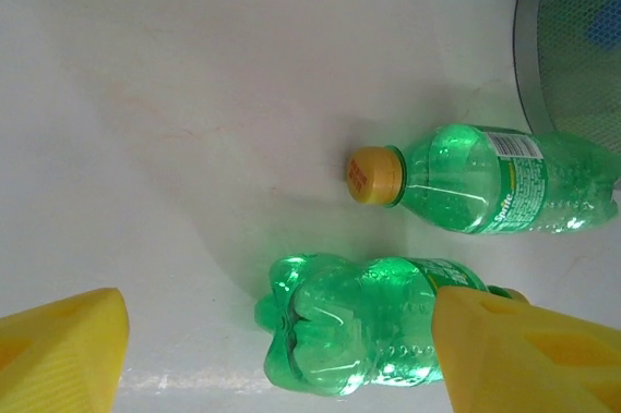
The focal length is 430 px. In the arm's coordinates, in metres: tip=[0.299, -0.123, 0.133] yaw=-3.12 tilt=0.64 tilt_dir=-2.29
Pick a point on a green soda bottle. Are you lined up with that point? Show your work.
Green soda bottle: pixel (472, 179)
Spot straight below the gripper: (166, 229)
Error right in the image ≈ 0.137 m
Error up in the image ≈ 0.020 m
Image right, in the arm's axes = (cos(yaw), sin(yaw)) = (cos(-3.12), sin(-3.12)) = (-1.000, -0.022)
Image up, in the arm's axes = (-sin(yaw), cos(yaw)) = (0.022, -1.000)
Move = error right · image right + error up · image up = 0.137 · (-1.000, -0.022) + 0.020 · (0.022, -1.000) = (-0.137, -0.023) m
Goal = tip + move = (0.299, -0.123) + (-0.137, -0.023) = (0.162, -0.146) m
Length of the move = √((-0.137)² + (-0.023)²) = 0.139 m
Lined up (within 0.02 m)? 0.139 ≥ 0.02, so no
